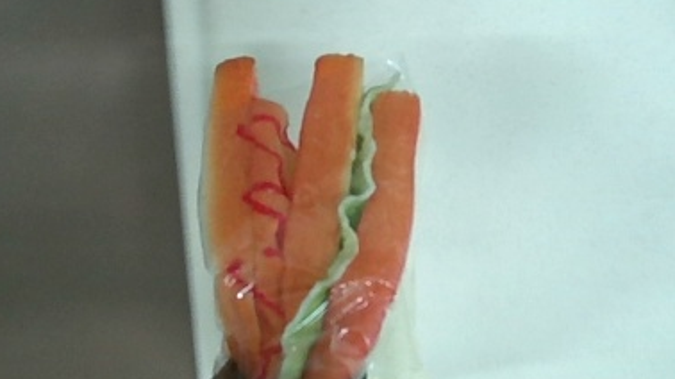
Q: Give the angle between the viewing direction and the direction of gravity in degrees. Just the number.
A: 23
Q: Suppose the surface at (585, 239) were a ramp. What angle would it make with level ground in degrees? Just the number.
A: 1
